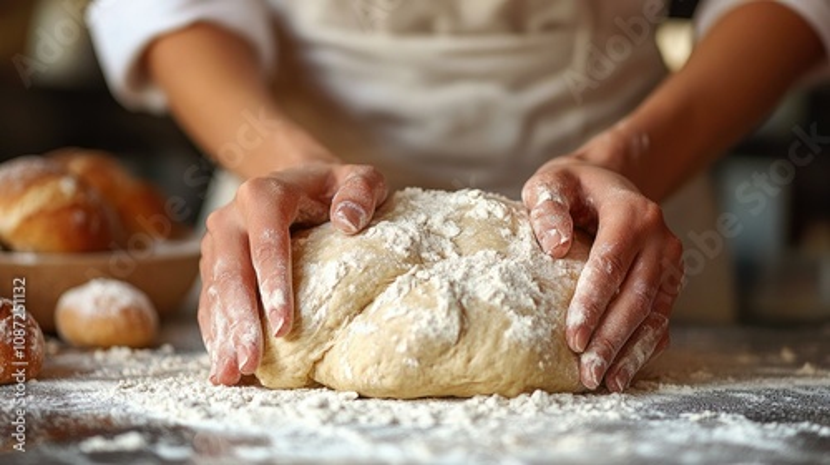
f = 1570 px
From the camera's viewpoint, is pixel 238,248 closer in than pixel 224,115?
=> yes
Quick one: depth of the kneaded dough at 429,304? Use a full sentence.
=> By my estimate, the kneaded dough at 429,304 is 1.16 metres from the camera.
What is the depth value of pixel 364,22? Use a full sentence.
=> From the lens, pixel 364,22 is about 1.58 metres away.
